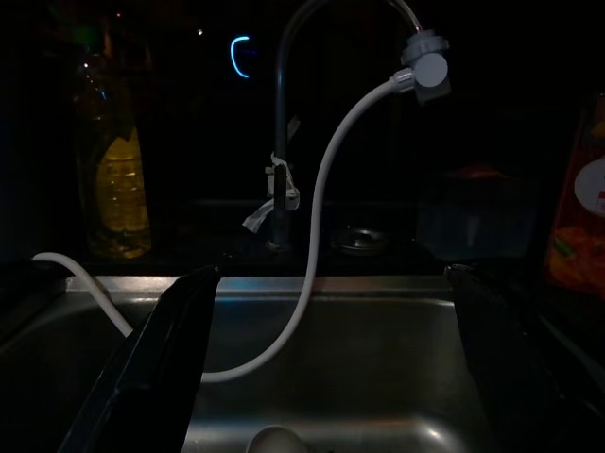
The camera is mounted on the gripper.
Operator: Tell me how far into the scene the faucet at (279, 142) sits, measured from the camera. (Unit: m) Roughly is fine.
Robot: The faucet at (279, 142) sits 0.45 m from the camera.
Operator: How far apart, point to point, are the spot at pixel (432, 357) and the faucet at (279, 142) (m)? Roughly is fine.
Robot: The 3D distance between the spot at pixel (432, 357) and the faucet at (279, 142) comes to 0.31 m.
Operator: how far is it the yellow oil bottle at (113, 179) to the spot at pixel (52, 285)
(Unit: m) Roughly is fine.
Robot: The actual distance between the yellow oil bottle at (113, 179) and the spot at pixel (52, 285) is close to 0.14 m.
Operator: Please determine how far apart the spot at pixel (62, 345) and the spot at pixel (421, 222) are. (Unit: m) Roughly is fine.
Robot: The distance of the spot at pixel (62, 345) from the spot at pixel (421, 222) is about 0.43 m.
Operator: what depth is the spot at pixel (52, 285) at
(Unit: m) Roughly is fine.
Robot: In camera coordinates, the spot at pixel (52, 285) has a depth of 0.43 m.
